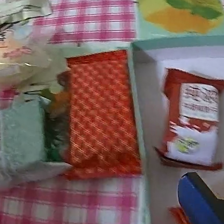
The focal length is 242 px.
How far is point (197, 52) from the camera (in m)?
0.210
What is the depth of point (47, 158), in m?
0.173
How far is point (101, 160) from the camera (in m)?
0.180
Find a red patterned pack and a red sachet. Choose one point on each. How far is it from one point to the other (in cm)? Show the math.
Red patterned pack: pixel (100, 117), depth ≈ 19.5 cm
Red sachet: pixel (193, 117), depth ≈ 16.3 cm
Gap in the image plane ≈ 6.6 cm
Depth gap = 19.5 - 16.3 = 3.2 cm
Total distance = √(gap in the image plane² + depth gap²) = √(6.6² + 3.2²) = 7.3 cm
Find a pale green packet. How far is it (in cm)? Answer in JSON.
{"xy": [20, 136], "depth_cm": 18.2}
